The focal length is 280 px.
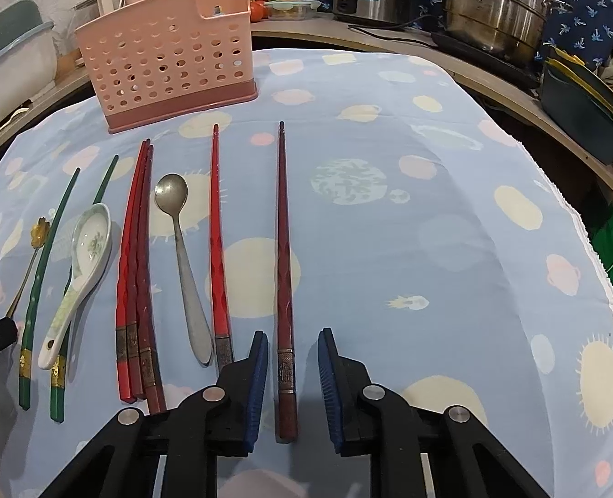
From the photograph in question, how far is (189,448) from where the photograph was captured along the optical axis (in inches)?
1.83

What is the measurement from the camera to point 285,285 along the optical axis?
139 millimetres

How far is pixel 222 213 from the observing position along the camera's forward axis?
6.87 inches

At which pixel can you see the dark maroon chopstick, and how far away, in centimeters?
(283, 256), 15.1 centimeters

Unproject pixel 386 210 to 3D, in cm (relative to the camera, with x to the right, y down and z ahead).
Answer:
(5.0, -2.4, 17.1)

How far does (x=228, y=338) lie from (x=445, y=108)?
1.007 ft

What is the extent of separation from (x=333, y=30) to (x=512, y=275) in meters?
0.67

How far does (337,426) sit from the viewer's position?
6.3 cm

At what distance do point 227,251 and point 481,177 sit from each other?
200 millimetres

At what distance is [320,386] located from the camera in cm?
11.1

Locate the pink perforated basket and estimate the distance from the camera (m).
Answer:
(168,50), 0.204 m

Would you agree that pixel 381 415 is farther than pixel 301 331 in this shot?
No

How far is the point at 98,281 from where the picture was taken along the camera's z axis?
14.3cm

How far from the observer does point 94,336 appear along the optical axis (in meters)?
0.12

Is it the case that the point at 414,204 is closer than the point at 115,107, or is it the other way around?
the point at 414,204

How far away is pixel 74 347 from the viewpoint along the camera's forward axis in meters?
0.12

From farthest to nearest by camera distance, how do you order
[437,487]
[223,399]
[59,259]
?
1. [59,259]
2. [223,399]
3. [437,487]

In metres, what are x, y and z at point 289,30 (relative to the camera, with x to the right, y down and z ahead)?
(-0.033, -0.512, 0.515)

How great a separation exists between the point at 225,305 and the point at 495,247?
0.16 meters
